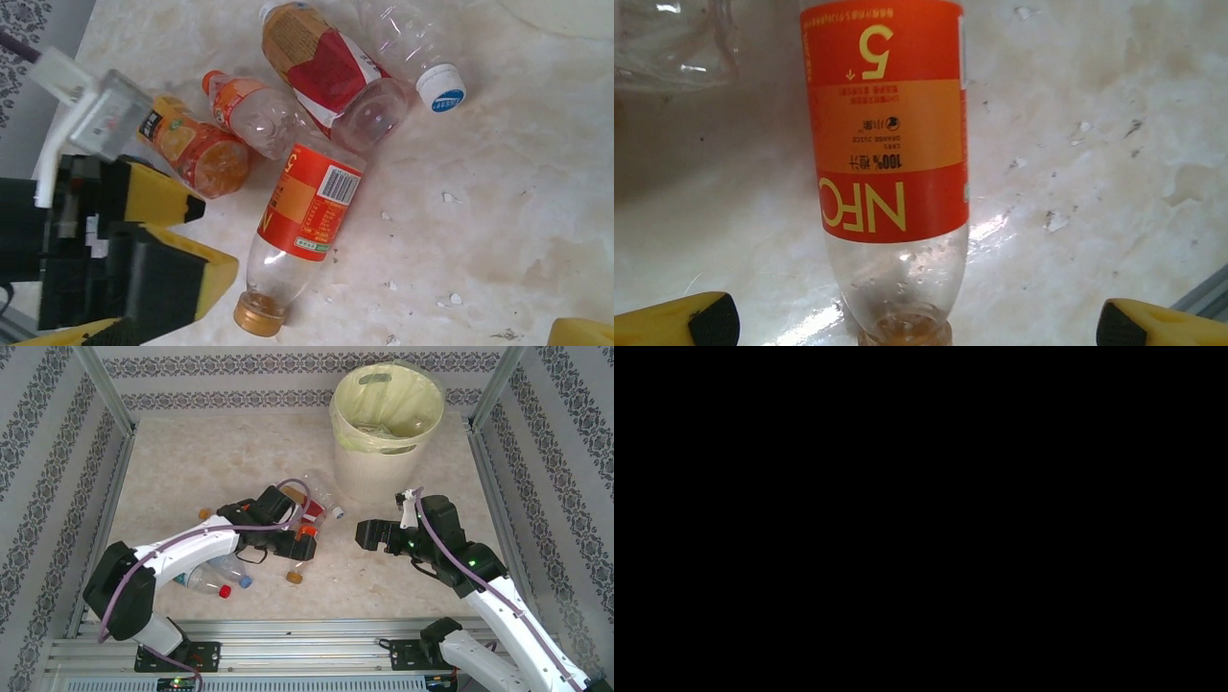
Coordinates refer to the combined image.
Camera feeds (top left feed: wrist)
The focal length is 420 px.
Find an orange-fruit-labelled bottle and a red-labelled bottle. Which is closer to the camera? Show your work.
Orange-fruit-labelled bottle: at (196, 150), depth ≈ 37.3 cm
Red-labelled bottle: at (324, 70), depth ≈ 31.6 cm
Depths: 31.6 < 37.3
Closer: red-labelled bottle
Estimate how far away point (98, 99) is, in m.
0.204
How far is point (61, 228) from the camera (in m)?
0.200
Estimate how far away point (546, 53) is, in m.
0.303
